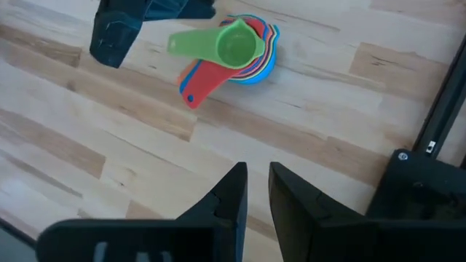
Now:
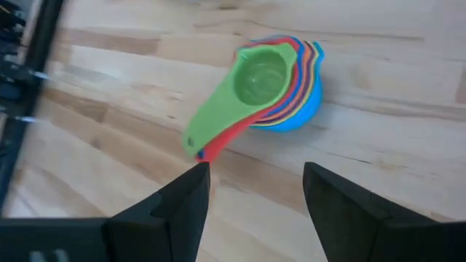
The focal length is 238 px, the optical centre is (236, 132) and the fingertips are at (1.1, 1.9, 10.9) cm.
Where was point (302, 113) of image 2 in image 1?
[262, 73]
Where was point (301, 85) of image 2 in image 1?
[264, 55]
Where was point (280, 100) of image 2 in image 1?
[250, 64]
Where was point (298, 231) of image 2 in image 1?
[257, 152]
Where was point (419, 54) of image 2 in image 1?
[336, 39]
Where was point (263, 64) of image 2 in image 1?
[238, 36]
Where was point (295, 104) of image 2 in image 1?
[259, 67]
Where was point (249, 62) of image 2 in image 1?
[228, 33]
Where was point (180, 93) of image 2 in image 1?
[159, 46]
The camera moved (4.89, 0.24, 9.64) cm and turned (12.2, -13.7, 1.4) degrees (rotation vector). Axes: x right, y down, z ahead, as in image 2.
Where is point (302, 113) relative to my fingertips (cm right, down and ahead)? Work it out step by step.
Same point in image 1: (262, 73)
Lens distortion: small
Without the rotation = (262, 73) rotated by (-12.2, 13.7, -1.4) degrees = (320, 122)
Disparity in x = 320 − 302 = 18 px
Pixels from centre = 320 − 236 = 84 px
Depth = (focal length × move right − pixels from centre × move ahead) ÷ disparity = (238 × 4.89 − 84 × 9.64) ÷ 18 = (1163.82 − 809.76) ÷ 18 = 354.06 ÷ 18 = 19.7 cm
Right of the camera = (x − centre x) × depth ÷ focal length = (302 − 236) × 19.7 ÷ 238 = 5.5 cm
Down from the camera = (y − centre y) × depth ÷ focal length = (113 − 132) × 19.7 ÷ 238 = -1.6 cm
From the fingertips = (right, down, depth) − fingertips = (5.5, -1.6, 19.7) − (1.1, 1.9, 10.9) = (4.4, -3.5, 8.8) cm
Between the fingers? no
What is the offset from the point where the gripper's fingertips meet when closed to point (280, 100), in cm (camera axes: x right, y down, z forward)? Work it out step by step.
Same point in image 1: (250, 64)
Lens distortion: small
Without the rotation = (250, 64) rotated by (-12.2, 13.7, -1.4) degrees = (307, 114)
Disparity in x = 307 − 280 = 27 px
Pixels from centre = 307 − 236 = 71 px
Depth = (focal length × move right − pixels from centre × move ahead) ÷ disparity = (238 × 4.89 − 71 × 9.64) ÷ 27 = (1163.82 − 684.44) ÷ 27 = 479.38 ÷ 27 = 17.8 cm
Right of the camera = (x − centre x) × depth ÷ focal length = (280 − 236) × 17.8 ÷ 238 = 3.3 cm
Down from the camera = (y − centre y) × depth ÷ focal length = (100 − 132) × 17.8 ÷ 238 = -2.4 cm
From the fingertips = (right, down, depth) − fingertips = (3.3, -2.4, 17.8) − (1.1, 1.9, 10.9) = (2.2, -4.3, 6.9) cm
Between the fingers? no
